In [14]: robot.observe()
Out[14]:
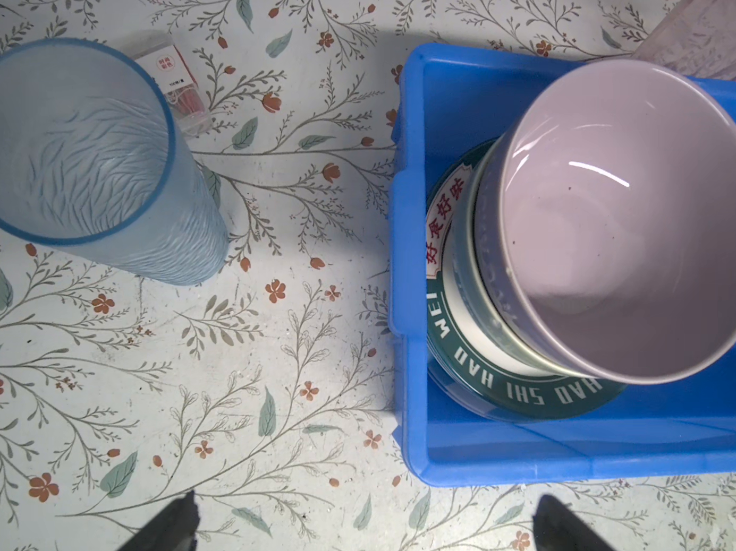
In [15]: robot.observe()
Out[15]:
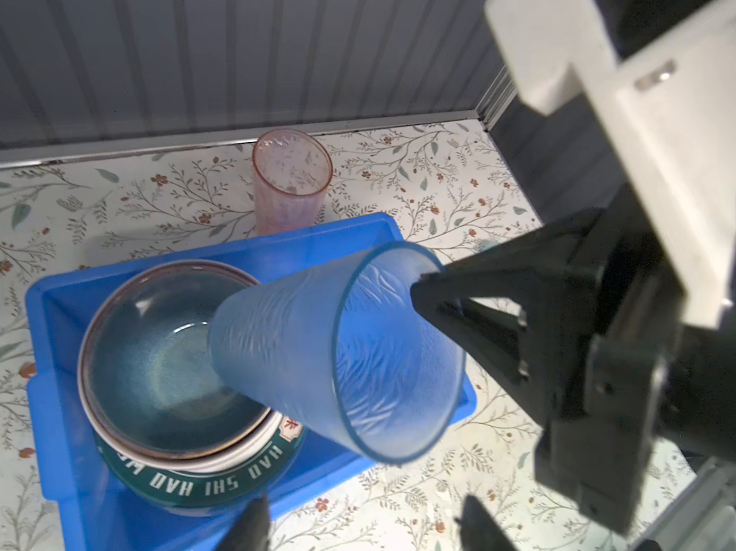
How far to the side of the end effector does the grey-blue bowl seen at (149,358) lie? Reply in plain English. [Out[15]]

Something like 18.0 cm left.

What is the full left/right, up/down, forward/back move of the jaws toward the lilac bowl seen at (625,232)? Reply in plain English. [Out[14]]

Move the gripper 17.1 cm right, 2.9 cm up and 16.3 cm forward.

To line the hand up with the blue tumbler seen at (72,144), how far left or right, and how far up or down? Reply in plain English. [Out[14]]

It needs 15.2 cm left and 7.8 cm up.

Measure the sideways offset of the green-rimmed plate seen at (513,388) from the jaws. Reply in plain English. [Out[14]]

I'd say 11.2 cm right.

